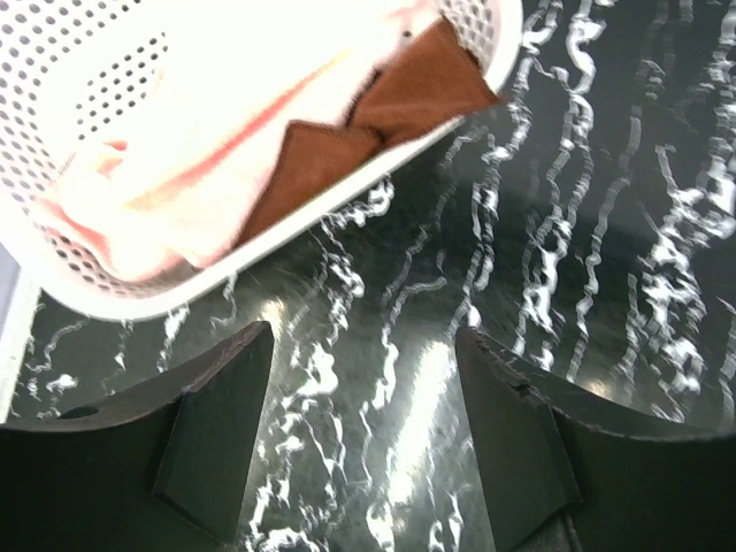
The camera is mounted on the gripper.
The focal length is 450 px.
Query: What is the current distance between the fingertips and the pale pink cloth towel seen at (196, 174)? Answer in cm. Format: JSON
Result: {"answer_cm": 21.1}
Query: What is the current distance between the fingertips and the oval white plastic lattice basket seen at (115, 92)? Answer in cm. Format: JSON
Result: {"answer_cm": 33.2}
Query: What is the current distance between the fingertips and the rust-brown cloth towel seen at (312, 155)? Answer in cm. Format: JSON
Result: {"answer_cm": 17.0}
